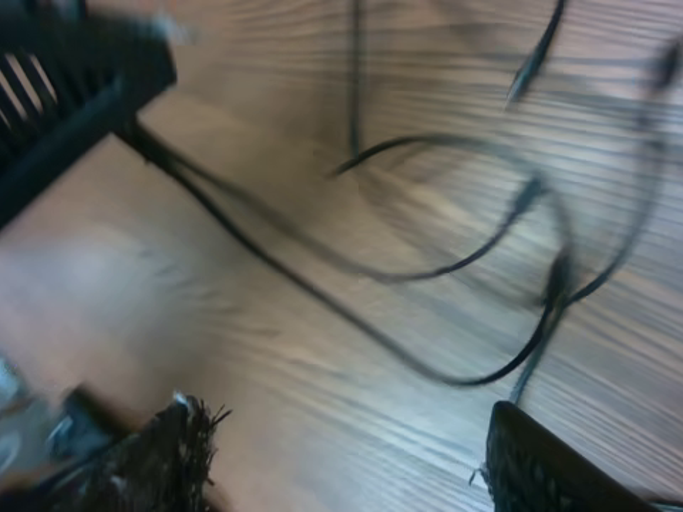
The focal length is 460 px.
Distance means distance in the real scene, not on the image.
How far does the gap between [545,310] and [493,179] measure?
94mm

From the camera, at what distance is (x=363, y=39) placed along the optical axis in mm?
351

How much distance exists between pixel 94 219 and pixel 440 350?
41.5 centimetres

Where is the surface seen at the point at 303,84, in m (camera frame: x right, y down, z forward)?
(-0.031, -0.141, 0.380)

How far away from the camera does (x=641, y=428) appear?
277 mm

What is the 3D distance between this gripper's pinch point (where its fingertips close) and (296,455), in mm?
349

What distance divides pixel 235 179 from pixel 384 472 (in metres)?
0.28

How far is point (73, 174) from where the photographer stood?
1.779 feet

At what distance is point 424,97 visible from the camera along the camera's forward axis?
0.33 meters

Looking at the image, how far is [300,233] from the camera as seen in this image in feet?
1.28

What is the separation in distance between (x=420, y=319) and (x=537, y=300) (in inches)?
3.31

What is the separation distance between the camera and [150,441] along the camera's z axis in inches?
2.84

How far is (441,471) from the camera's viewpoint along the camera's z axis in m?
0.34

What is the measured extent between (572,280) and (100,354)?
504mm

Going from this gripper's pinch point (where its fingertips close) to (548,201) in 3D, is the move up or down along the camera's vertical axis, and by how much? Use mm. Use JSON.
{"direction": "up", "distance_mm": 70}

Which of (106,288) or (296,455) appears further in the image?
(106,288)

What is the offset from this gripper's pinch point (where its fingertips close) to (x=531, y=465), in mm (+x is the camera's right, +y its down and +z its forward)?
(28, -1, -22)

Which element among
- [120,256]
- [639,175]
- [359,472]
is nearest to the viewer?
[639,175]

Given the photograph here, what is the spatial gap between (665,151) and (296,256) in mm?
270

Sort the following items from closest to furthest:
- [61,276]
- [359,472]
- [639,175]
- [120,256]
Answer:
[639,175] < [359,472] < [120,256] < [61,276]

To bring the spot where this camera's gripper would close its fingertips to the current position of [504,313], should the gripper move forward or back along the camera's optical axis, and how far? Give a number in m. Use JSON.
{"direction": "forward", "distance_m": 0.219}

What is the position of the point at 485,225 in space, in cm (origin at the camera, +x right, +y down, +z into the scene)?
(10.0, -2.1, 31.6)

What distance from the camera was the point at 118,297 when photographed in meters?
0.52

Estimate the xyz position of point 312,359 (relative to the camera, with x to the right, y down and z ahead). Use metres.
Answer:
(-0.024, 0.088, 0.394)

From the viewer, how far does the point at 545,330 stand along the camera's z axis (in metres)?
0.30

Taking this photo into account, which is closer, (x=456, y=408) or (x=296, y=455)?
(x=456, y=408)

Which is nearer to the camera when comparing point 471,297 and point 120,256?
point 471,297
